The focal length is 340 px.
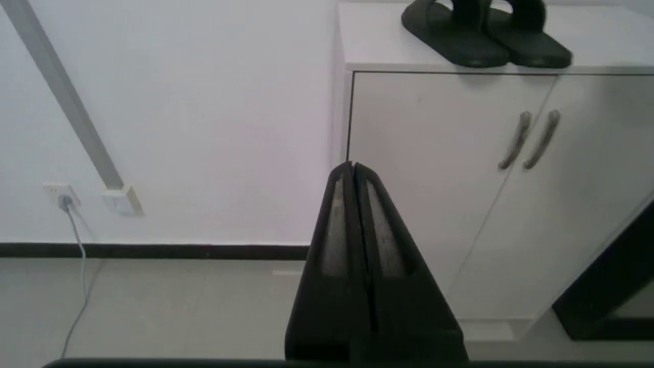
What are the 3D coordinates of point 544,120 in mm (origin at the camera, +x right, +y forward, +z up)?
(271, 407, 84)

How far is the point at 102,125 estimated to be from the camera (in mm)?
686

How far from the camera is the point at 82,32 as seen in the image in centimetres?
57.1

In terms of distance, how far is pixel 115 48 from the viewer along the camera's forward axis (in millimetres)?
590

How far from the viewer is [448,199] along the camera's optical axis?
1.609ft

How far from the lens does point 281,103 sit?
660mm

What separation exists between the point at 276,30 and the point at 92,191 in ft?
1.973

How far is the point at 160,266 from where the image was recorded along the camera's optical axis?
943 millimetres

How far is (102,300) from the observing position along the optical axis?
2.875 feet

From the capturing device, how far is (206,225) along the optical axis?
2.903ft

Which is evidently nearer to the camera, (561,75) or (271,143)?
(561,75)

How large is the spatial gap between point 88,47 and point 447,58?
24.07 inches

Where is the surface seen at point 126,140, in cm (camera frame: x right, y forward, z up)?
(-42.9, 71.0, 10.2)

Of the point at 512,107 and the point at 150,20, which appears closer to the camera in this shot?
the point at 512,107

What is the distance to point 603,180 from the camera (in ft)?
1.576

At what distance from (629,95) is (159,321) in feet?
3.343

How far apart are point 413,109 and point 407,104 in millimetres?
11

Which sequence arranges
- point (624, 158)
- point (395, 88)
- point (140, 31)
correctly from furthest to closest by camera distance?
point (140, 31)
point (624, 158)
point (395, 88)

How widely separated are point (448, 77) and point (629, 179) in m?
0.353

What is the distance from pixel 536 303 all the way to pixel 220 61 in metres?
0.811

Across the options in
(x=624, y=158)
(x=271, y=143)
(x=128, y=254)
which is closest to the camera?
(x=624, y=158)

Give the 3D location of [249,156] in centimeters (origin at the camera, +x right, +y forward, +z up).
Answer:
(-16.9, 74.2, 6.9)
